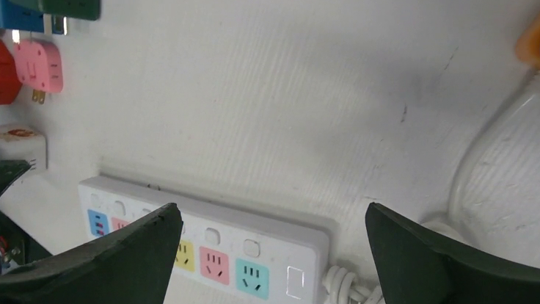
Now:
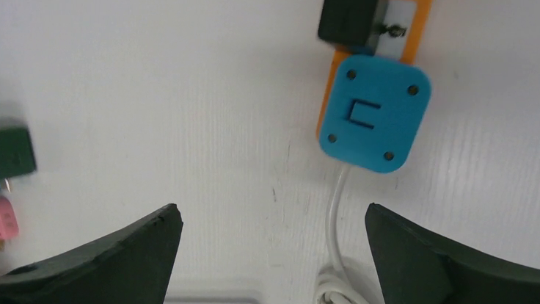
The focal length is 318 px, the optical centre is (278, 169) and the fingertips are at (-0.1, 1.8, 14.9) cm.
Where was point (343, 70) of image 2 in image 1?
out of view
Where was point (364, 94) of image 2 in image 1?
out of view
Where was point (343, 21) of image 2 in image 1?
out of view
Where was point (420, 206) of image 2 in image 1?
out of view
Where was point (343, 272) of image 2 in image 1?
[458, 224]
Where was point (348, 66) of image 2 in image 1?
out of view
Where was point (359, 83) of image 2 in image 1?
out of view
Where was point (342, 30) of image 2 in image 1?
out of view
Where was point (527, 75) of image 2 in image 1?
out of view
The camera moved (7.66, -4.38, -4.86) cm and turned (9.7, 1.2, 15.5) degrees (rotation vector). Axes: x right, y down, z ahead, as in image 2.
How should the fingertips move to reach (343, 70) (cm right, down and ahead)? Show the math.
Same point in image 1: out of view, so can't triangulate
Estimated depth ≈ 18.9 cm
Right of the camera = (x − centre x) × depth ÷ focal length = (343 − 278) × 18.9 ÷ 318 = 3.9 cm
Down from the camera = (y − centre y) × depth ÷ focal length = (70 − 169) × 18.9 ÷ 318 = -5.9 cm
Offset = (right, down, depth) − fingertips = (3.9, -5.9, 18.9) − (-0.1, 1.8, 14.9) = (4.0, -7.7, 4.0) cm
Between the fingers? no
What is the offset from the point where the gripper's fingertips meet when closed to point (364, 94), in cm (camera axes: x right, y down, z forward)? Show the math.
Same point in image 1: out of view, so can't triangulate
Estimated depth ≈ 18.8 cm
Right of the camera = (x − centre x) × depth ÷ focal length = (364 − 278) × 18.8 ÷ 318 = 5.1 cm
Down from the camera = (y − centre y) × depth ÷ focal length = (94 − 169) × 18.8 ÷ 318 = -4.4 cm
Offset = (right, down, depth) − fingertips = (5.1, -4.4, 18.8) − (-0.1, 1.8, 14.9) = (5.2, -6.2, 3.9) cm
Between the fingers? no
